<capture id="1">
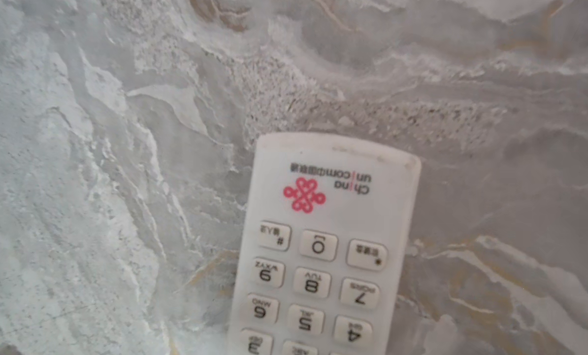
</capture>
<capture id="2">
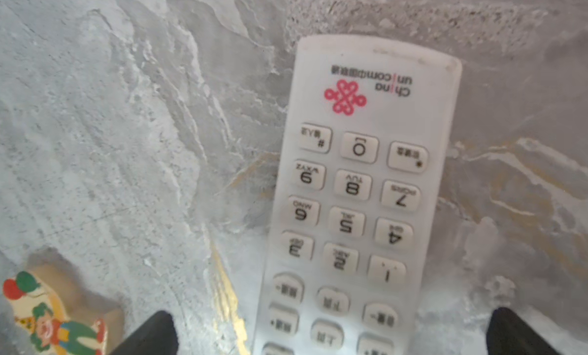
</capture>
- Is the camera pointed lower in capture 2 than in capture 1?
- Yes
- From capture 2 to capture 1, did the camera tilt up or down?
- Up
